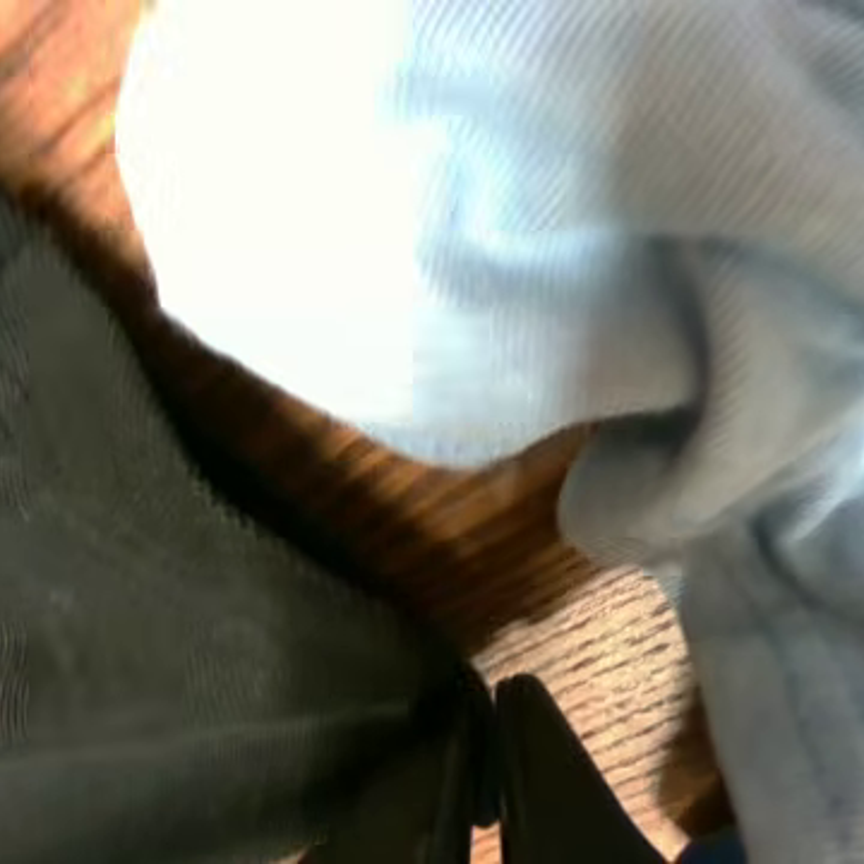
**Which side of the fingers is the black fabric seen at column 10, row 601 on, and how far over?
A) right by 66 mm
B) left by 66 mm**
B

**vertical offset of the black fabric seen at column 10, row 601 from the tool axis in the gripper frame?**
up by 4 mm

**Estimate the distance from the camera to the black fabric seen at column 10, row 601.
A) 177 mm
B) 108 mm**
B

